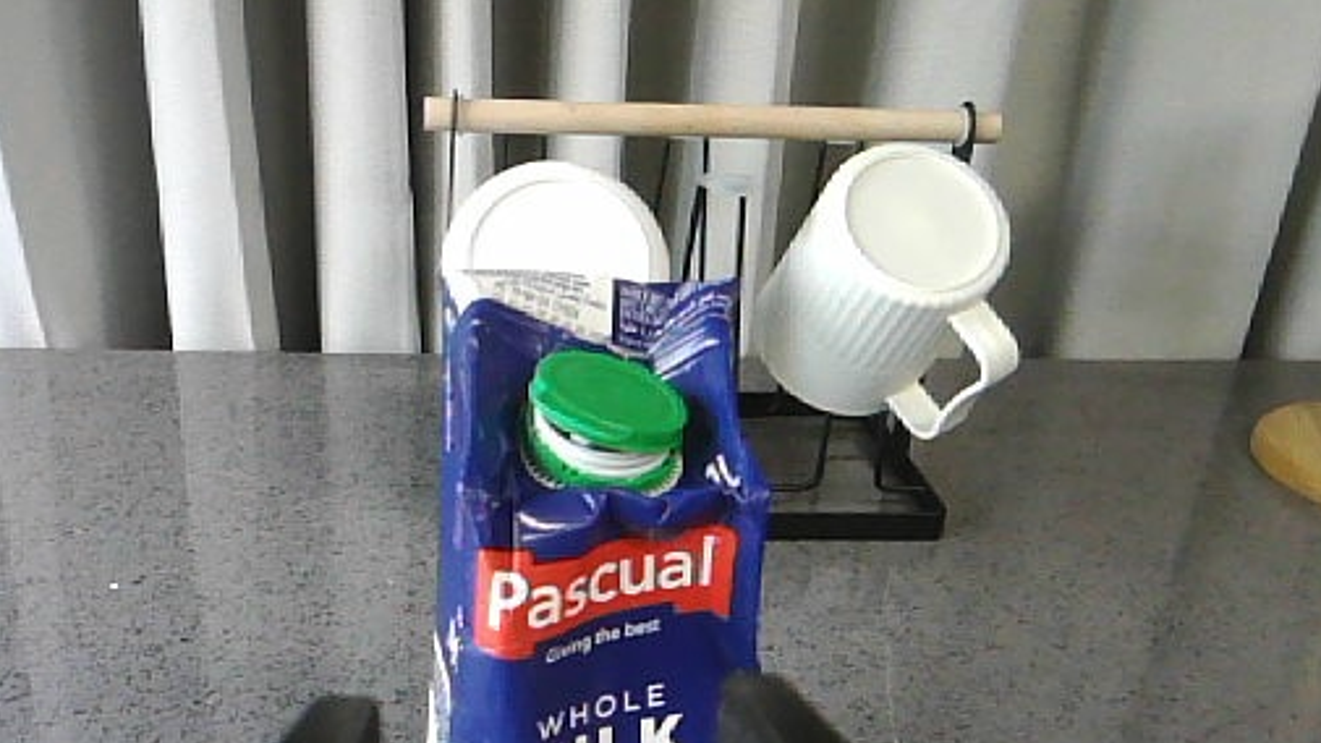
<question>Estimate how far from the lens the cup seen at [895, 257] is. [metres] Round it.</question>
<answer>0.49</answer>
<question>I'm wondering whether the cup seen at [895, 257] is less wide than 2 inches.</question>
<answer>No</answer>
